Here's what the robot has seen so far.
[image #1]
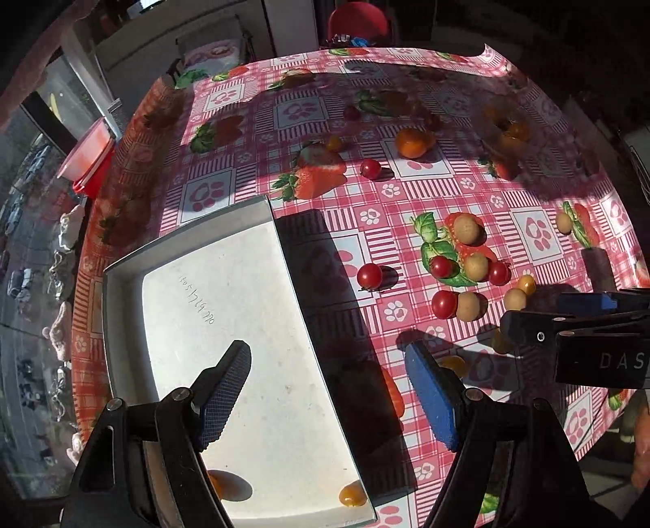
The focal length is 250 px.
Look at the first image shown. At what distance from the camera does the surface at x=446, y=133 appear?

27.0 cm

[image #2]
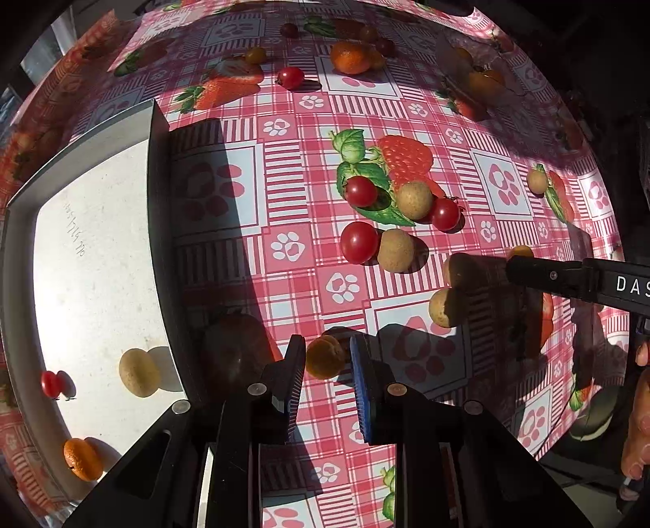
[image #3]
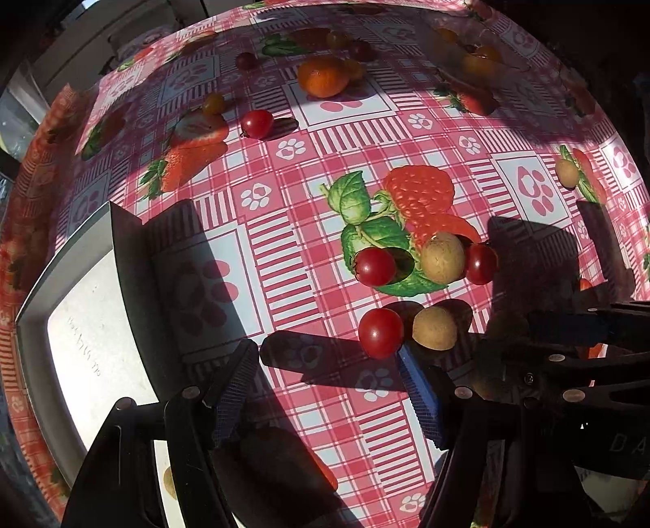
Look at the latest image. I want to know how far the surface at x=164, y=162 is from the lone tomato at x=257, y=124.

8.3 cm

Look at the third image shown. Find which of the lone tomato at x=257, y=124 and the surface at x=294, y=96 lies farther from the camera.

The surface at x=294, y=96

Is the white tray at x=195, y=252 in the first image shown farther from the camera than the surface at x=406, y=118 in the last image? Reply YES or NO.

YES

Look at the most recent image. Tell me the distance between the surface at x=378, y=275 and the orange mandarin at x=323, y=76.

13.9 cm

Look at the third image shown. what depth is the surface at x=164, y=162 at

15.0 cm

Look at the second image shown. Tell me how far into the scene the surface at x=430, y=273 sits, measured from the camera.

15.8 cm

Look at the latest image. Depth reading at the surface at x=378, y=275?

11.6 cm

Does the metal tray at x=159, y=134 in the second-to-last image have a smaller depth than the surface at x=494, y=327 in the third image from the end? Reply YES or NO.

YES

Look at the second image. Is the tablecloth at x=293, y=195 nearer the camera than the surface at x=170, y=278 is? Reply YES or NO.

NO

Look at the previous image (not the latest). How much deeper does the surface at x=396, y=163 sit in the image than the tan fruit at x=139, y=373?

7.0 cm

